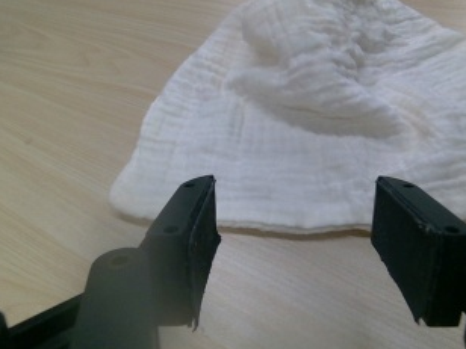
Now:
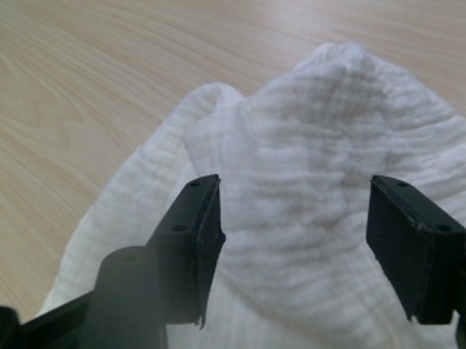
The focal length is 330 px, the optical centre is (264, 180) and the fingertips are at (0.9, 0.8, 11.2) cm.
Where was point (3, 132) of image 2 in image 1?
[56, 73]
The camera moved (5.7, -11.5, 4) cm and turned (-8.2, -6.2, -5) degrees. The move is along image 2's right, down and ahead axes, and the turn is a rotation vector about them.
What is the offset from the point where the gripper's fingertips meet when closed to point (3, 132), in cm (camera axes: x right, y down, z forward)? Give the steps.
Match in image 1: (56, 73)
Lens distortion: small
Without the rotation = (56, 73) rotated by (8.2, 6.2, 5) degrees = (104, 10)
Parallax in y = 10 − 132 = -122 px
Pixels from centre = 10 − 180 = -170 px
Depth = (focal length × move down − pixels from centre × move ahead) / parallax = (330 × (-11.5) − (-170) × 4) / (-122) = (-3795 − (-680)) / (-122) = -3115 / (-122) = 25.5 cm
Right of the camera ≈ -20.4 cm
Down from the camera ≈ -3.8 cm
From the fingertips = (right, down, depth) − fingertips = (-20.4, -3.8, 25.5) − (0.9, 0.8, 11.2) = (-21.3, -4.6, 14.3) cm
If I closed now, would that point be between the fingertips? no
